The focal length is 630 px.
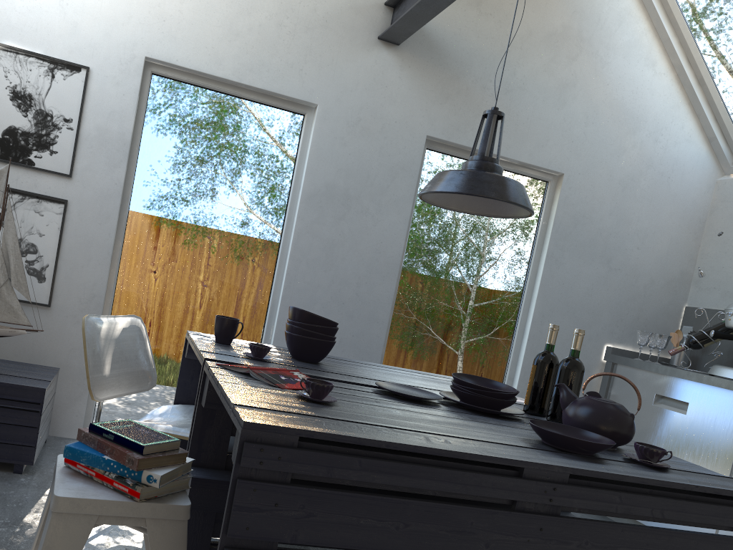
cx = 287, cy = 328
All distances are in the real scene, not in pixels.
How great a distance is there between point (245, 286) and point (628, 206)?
261 cm

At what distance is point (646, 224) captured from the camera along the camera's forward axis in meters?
4.20

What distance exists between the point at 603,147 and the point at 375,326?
192 cm

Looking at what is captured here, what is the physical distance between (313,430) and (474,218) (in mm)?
3014

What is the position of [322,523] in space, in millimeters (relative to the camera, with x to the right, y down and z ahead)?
(68, 426, 1371)

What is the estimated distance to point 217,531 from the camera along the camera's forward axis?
6.96ft

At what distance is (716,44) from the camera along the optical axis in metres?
3.87

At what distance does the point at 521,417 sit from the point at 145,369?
5.12 feet

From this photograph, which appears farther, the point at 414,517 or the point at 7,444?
the point at 7,444

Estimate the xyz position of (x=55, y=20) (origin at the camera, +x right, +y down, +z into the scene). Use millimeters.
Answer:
(-1189, -1589, 3230)

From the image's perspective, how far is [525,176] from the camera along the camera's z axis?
4034 millimetres

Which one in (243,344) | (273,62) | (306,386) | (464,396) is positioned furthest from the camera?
(273,62)

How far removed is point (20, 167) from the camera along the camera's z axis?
10.7ft

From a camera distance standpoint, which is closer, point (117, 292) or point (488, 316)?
point (117, 292)

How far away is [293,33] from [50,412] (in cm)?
246

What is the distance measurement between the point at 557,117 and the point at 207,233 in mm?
2336

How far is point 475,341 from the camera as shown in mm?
4092

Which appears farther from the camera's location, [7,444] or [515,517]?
[7,444]

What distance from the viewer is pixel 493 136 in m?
2.38

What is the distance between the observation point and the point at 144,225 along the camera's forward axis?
354 cm

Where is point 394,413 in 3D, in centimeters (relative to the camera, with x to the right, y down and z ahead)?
(30, 24, 179)

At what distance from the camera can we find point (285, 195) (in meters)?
3.71

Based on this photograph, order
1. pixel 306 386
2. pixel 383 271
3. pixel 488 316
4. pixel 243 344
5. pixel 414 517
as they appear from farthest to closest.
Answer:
1. pixel 488 316
2. pixel 383 271
3. pixel 243 344
4. pixel 306 386
5. pixel 414 517
